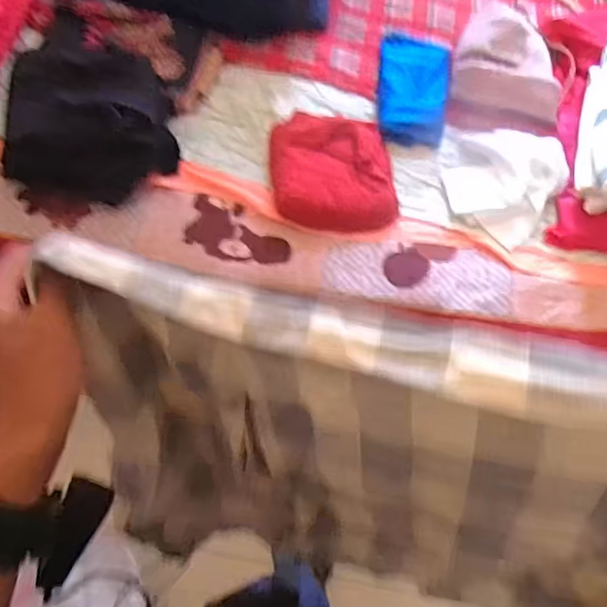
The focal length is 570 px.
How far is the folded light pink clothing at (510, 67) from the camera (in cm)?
123.8
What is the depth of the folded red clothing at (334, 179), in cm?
114.3
